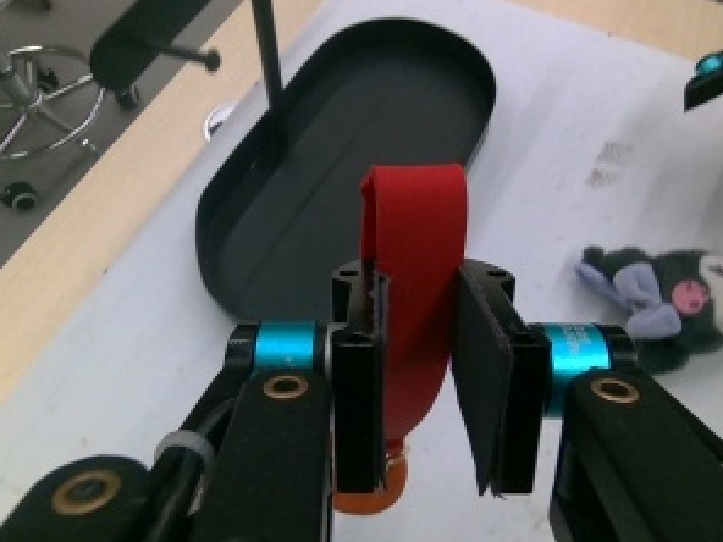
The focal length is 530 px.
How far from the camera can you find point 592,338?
83 mm

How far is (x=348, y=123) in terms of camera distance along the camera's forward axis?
1.450 ft

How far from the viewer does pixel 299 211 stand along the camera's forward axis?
1.326 ft

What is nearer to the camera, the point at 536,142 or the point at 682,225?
the point at 682,225

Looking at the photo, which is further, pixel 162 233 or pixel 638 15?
pixel 638 15

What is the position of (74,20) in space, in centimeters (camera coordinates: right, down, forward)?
(-75.1, -65.6, 138.3)

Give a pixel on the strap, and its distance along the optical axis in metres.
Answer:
[414,242], 0.090 metres

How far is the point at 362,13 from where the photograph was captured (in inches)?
19.87

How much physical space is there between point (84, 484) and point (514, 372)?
55 mm

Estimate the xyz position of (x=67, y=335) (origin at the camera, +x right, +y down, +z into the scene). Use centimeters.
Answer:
(-19.9, 4.4, 35.6)

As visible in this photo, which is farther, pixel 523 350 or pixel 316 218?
pixel 316 218

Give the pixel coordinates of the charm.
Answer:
(392, 484)

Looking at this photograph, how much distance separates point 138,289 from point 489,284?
0.33 m

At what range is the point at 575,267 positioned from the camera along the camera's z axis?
1.258ft

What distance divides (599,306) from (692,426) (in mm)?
324

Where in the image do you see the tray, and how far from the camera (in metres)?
(338,169), 0.422 metres

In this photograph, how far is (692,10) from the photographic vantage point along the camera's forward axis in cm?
52.5

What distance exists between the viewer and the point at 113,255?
1.318 ft

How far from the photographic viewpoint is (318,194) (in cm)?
41.1

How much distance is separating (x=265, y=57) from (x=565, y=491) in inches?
13.18
